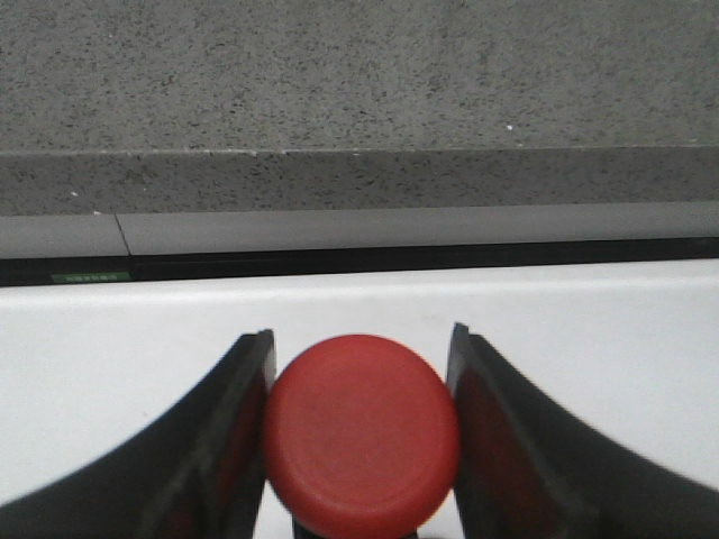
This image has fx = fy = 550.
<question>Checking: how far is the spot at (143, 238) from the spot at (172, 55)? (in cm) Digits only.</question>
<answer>10.4</answer>
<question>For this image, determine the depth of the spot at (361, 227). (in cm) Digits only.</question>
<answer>32.3</answer>
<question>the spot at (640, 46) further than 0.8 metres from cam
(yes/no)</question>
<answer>no</answer>
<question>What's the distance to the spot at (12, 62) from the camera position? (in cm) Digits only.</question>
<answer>29.6</answer>
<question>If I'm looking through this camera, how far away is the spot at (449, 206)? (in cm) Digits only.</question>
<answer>29.3</answer>
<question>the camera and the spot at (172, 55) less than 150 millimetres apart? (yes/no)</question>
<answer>no</answer>
